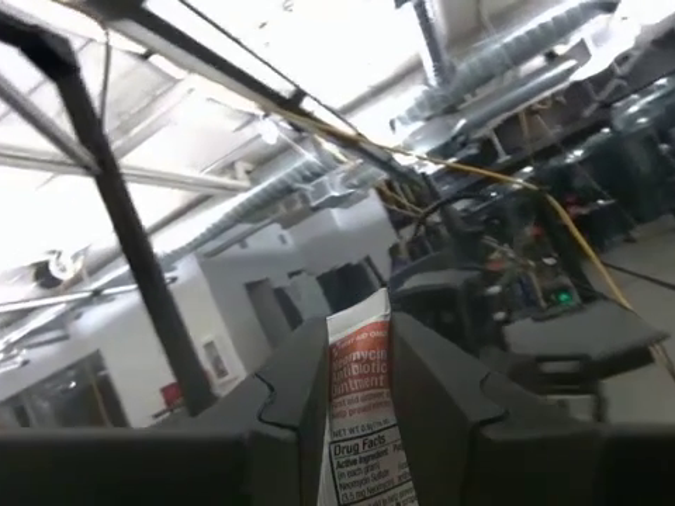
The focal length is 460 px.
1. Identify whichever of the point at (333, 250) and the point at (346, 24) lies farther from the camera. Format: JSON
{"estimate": "point at (333, 250)"}
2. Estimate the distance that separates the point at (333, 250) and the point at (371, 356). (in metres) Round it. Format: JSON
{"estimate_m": 5.4}
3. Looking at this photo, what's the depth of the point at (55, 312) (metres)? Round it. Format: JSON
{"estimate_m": 4.8}
